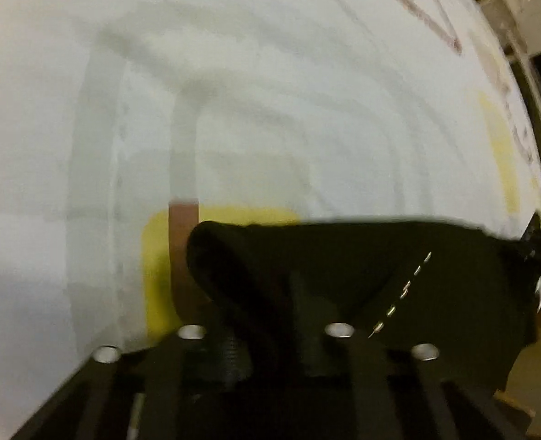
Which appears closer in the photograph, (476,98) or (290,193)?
(290,193)

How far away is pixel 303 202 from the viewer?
146 mm

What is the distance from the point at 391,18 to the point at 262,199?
0.893ft

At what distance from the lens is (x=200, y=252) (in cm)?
11.1

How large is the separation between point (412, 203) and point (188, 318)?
17.1 cm

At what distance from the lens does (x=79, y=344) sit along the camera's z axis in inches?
3.50

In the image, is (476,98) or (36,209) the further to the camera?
(476,98)

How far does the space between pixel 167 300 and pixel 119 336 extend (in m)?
0.028

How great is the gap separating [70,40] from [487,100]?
0.594 m

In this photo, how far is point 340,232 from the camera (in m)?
0.153

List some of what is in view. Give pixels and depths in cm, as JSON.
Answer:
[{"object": "bed sheet", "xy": [263, 83], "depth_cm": 14.3}]

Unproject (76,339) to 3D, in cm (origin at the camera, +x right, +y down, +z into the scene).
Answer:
(-8.0, 5.1, 8.9)

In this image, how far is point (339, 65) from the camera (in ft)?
0.571

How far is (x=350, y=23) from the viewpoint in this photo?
19.1cm

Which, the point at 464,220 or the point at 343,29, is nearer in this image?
the point at 343,29

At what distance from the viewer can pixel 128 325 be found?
0.101 metres

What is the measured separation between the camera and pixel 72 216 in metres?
0.094

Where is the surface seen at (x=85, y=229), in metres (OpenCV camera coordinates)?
(-0.075, 0.005, 0.097)
